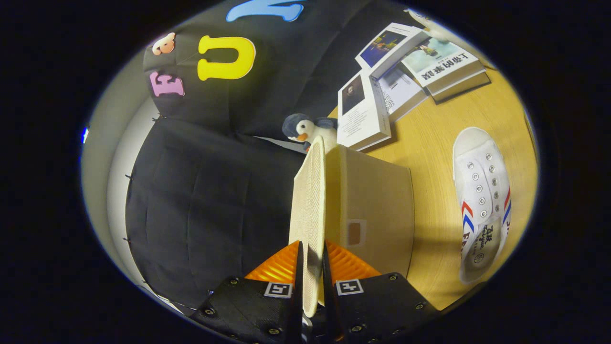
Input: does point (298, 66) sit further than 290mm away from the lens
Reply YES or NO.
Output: YES
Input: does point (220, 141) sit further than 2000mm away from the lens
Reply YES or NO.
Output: NO
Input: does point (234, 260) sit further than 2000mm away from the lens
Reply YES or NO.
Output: NO
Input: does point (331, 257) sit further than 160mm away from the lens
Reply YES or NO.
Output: NO
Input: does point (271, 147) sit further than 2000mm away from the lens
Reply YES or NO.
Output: NO
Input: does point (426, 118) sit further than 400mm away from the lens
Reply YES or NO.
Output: NO
